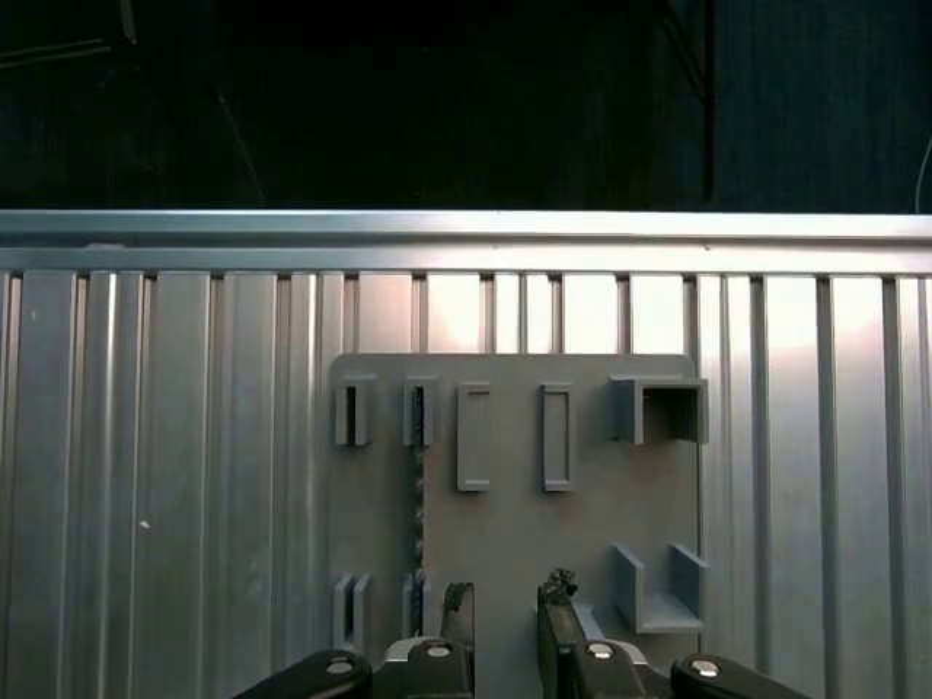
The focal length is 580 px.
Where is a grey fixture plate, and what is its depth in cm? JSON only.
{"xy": [542, 481], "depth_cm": 32.5}
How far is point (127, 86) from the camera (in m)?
1.14
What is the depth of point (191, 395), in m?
0.33
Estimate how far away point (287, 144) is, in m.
1.14
